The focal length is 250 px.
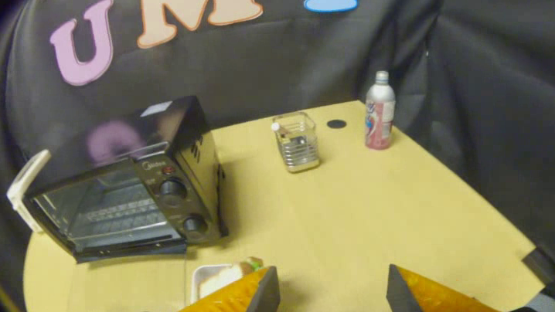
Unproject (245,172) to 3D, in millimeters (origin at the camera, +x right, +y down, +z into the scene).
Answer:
(-70, 39, 539)

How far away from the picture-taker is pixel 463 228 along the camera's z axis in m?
0.297

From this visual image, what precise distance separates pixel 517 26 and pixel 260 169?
831mm

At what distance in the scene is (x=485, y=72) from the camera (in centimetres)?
54.9

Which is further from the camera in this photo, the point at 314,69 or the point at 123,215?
the point at 314,69

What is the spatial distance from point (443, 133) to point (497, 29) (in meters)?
0.531

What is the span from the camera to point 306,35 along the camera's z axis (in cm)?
66.5

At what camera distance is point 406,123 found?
2.956 feet

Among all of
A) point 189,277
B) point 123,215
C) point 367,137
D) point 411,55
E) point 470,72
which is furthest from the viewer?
point 411,55

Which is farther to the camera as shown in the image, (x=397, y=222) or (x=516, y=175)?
(x=516, y=175)

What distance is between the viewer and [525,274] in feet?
0.583

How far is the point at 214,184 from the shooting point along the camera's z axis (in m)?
0.428

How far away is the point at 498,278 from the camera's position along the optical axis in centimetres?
19.6

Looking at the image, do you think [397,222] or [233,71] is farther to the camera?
[233,71]

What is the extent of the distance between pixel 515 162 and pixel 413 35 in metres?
0.610

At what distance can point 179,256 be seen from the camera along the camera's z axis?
1.190 ft

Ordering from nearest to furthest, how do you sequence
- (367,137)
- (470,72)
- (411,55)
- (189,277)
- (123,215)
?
(189,277) → (123,215) → (367,137) → (470,72) → (411,55)

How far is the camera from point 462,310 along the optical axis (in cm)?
6.3

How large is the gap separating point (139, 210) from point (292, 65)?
598mm

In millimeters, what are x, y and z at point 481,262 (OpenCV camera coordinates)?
(271, 167, 231)

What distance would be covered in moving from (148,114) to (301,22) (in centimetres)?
50.9

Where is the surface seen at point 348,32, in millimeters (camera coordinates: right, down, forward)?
(190, -439, 670)

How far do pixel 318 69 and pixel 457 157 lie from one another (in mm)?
643
